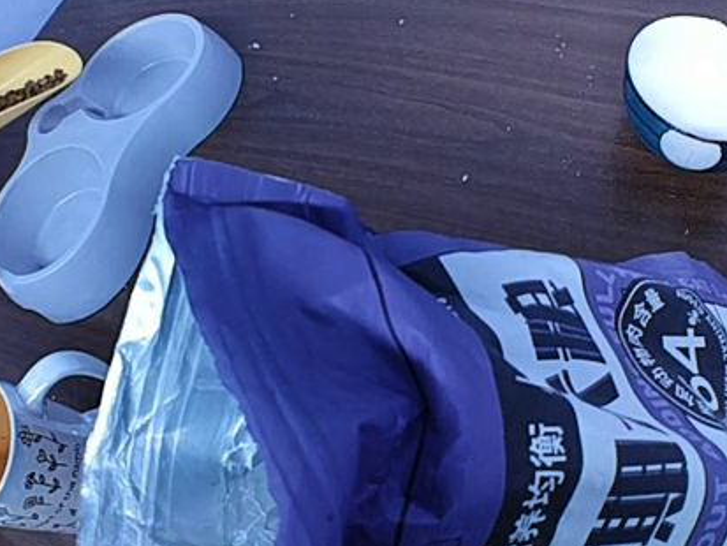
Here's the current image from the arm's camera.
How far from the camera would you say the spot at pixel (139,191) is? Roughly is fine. 450 mm
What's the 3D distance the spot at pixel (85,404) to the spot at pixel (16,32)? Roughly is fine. 574 mm
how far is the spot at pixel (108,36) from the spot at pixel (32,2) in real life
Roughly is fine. 217 mm
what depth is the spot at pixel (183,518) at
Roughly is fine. 144 mm
